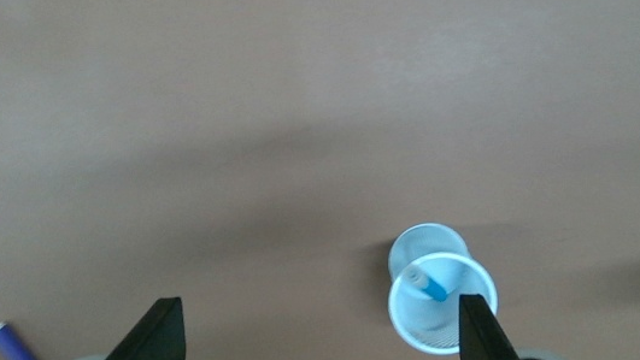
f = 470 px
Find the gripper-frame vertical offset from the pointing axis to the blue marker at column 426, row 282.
The TCP, moving up or down in the gripper's own frame to center on the blue marker at column 426, row 282, needs to go 128 mm down.
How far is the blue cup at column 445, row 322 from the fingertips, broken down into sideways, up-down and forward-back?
100 mm to the right, 147 mm down and 254 mm forward in the gripper frame.
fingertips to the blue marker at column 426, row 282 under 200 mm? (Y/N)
N.
